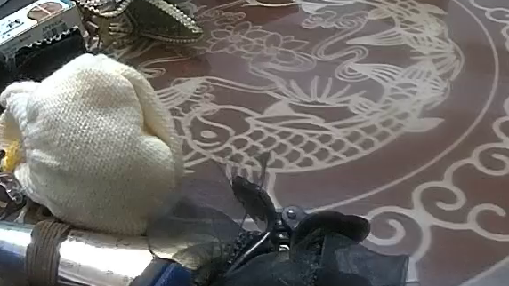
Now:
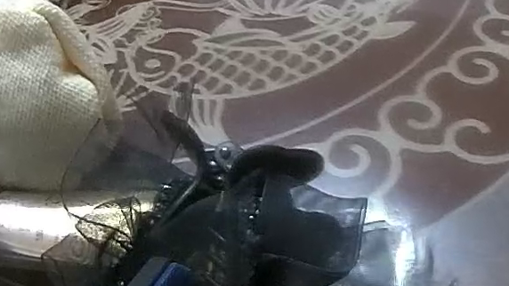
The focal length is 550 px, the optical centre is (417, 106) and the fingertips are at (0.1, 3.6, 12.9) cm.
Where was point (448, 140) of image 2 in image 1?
[470, 220]
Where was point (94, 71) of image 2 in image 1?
[170, 135]
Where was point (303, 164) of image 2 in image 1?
[356, 228]
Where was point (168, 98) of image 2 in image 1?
[224, 166]
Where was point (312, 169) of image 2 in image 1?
[363, 232]
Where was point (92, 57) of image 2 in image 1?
[167, 122]
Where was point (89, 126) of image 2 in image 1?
[164, 182]
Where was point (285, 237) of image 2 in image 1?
[339, 284]
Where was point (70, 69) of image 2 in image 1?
[147, 130]
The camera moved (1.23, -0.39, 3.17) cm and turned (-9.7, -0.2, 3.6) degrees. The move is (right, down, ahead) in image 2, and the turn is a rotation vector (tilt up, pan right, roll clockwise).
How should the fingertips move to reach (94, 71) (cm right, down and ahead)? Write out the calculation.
Same point in image 1: (170, 135)
Lens distortion: too large to triangulate
Depth ≈ 14.8 cm
Right of the camera ≈ -10.0 cm
Down from the camera ≈ -1.1 cm
From the fingertips = (right, down, depth) - fingertips = (-10.0, -1.1, 14.8) - (0.1, 3.6, 12.9) = (-10.1, -4.7, 1.9) cm
Between the fingers? no
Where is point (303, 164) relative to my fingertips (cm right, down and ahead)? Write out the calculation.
Same point in image 1: (356, 228)
Lens distortion: small
With the camera's turn undone = (356, 228) rotated by (9.7, 0.2, -3.6) degrees = (364, 136)
Disparity in x = 364 - 303 = 61 px
Pixels from centre = 364 - 417 = -53 px
Depth = (focal length · move right - pixels from centre · move ahead) / disparity = (550 · 1.23 - (-53) · 3.17) / 61 = (676.5 - (-168.01)) / 61 = 844.51 / 61 = 13.8 cm
Right of the camera = (x - centre x) · depth / focal length = (303 - 417) · 13.8 / 550 = -2.9 cm
Down from the camera = (y - centre y) · depth / focal length = (164 - 106) · 13.8 / 550 = 1.5 cm
From the fingertips = (right, down, depth) - fingertips = (-2.9, 1.5, 13.8) - (0.1, 3.6, 12.9) = (-3.0, -2.1, 0.9) cm
Between the fingers? no
